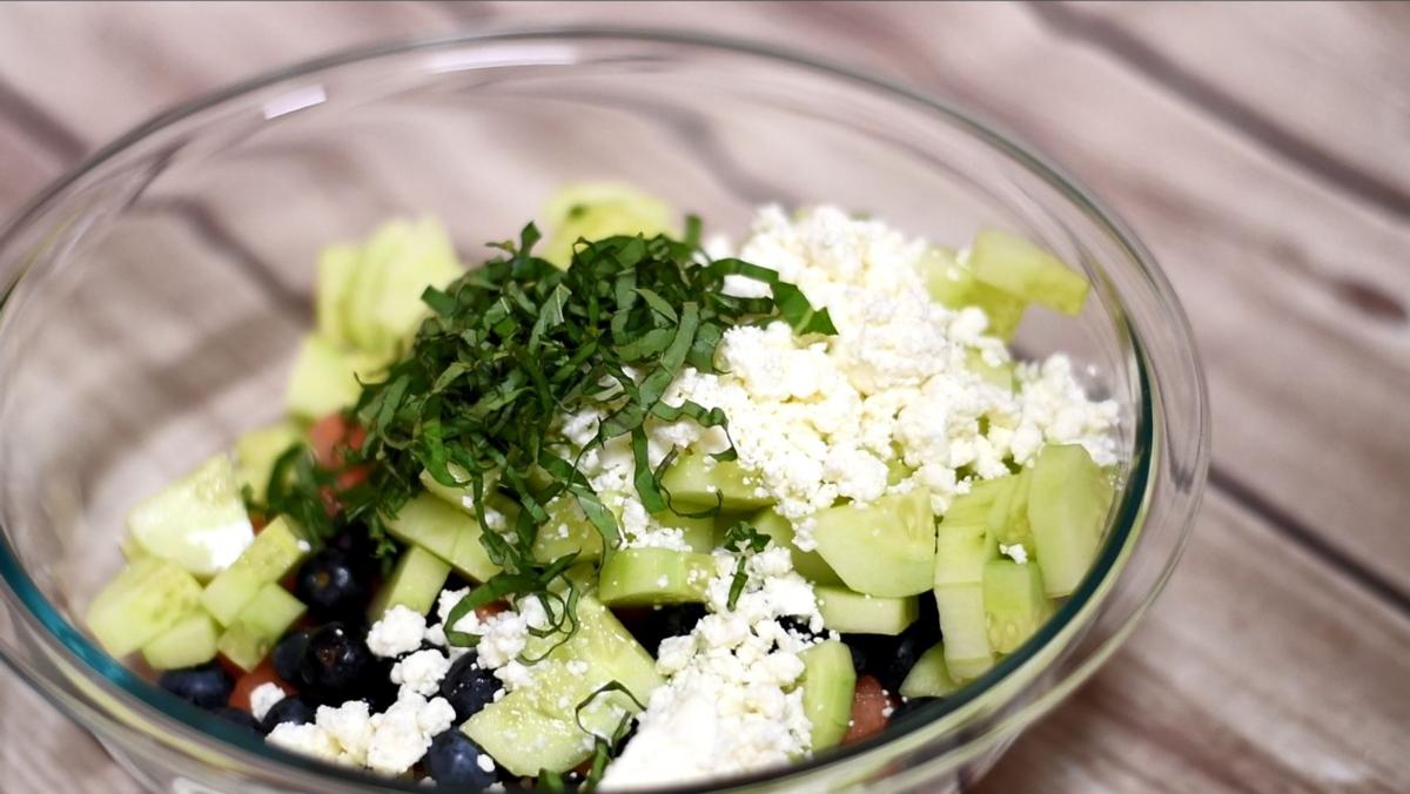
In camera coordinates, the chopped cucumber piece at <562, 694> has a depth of 14 in.
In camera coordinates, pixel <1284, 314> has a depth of 19 in.
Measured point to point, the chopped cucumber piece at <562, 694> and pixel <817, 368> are 3 in apart.
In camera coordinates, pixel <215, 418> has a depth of 18 in.
